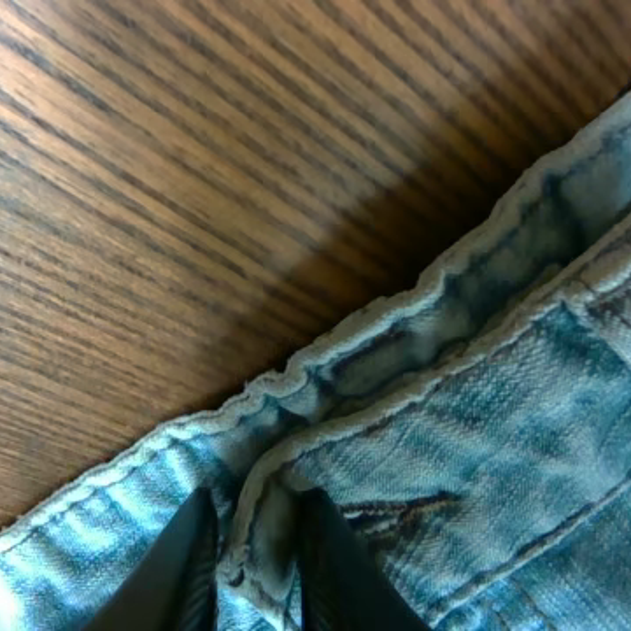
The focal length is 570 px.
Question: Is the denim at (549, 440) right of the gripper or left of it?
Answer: Right, judging by the image.

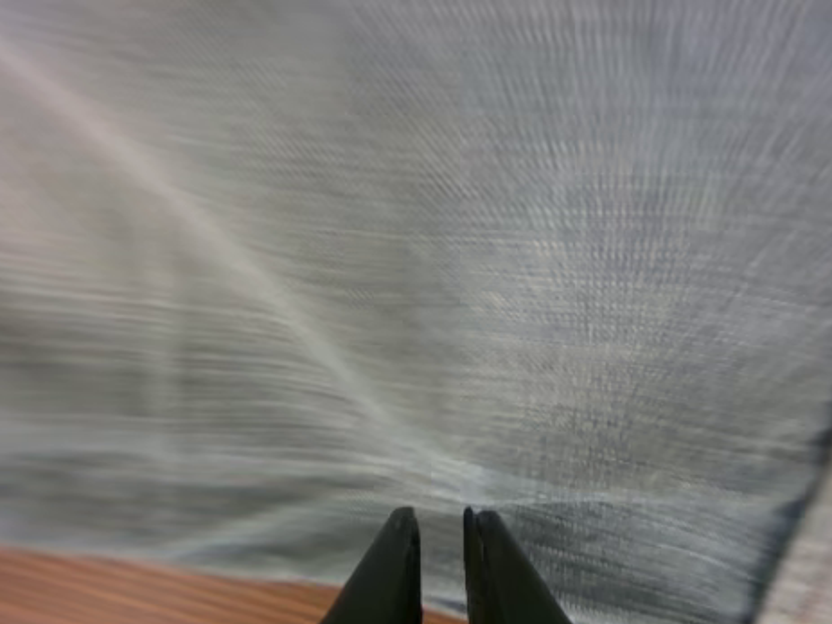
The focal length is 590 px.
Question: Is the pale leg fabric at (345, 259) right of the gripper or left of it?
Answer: Left, judging by the image.

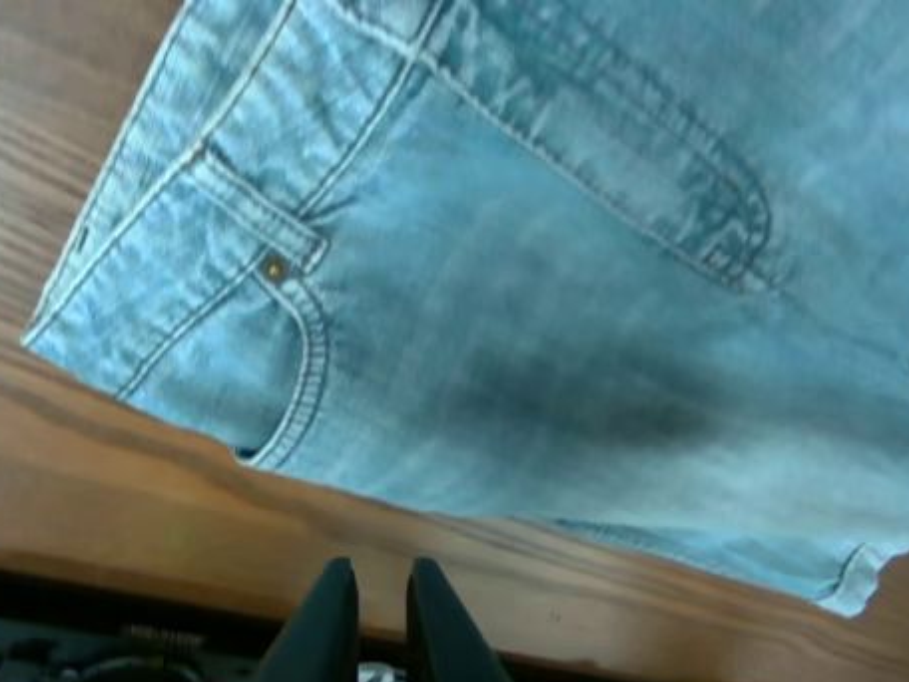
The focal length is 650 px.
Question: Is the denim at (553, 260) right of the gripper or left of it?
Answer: Right, judging by the image.

